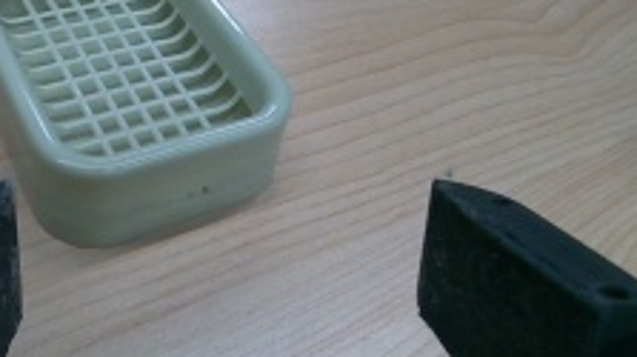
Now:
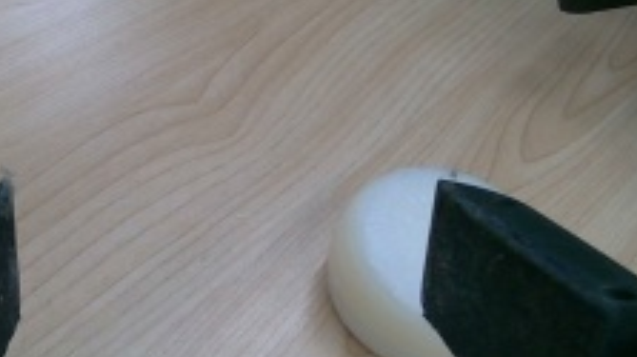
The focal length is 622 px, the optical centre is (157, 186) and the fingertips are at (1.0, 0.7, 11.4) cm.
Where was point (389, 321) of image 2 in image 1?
out of view
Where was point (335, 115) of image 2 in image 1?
out of view
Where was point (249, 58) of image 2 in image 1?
[582, 2]
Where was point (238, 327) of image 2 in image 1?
[590, 196]
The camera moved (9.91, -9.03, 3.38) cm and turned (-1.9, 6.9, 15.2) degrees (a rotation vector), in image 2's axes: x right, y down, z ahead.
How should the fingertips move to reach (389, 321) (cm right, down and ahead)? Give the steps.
Same point in image 1: out of view, so can't triangulate
Depth ≈ 18.1 cm
Right of the camera = (x − centre x) × depth ÷ focal length = (389 − 157) × 18.1 ÷ 622 = 6.8 cm
Down from the camera = (y − centre y) × depth ÷ focal length = (321 − 186) × 18.1 ÷ 622 = 3.9 cm
From the fingertips = (right, down, depth) − fingertips = (6.8, 3.9, 18.1) − (1.0, 0.7, 11.4) = (5.8, 3.2, 6.7) cm
Between the fingers? no
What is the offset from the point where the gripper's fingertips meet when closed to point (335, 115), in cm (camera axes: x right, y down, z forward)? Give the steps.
Same point in image 1: out of view, so can't triangulate
Depth ≈ 27.2 cm
Right of the camera = (x − centre x) × depth ÷ focal length = (335 − 157) × 27.2 ÷ 622 = 7.8 cm
Down from the camera = (y − centre y) × depth ÷ focal length = (115 − 186) × 27.2 ÷ 622 = -3.1 cm
From the fingertips = (right, down, depth) − fingertips = (7.8, -3.1, 27.2) − (1.0, 0.7, 11.4) = (6.8, -3.8, 15.8) cm
Between the fingers? no
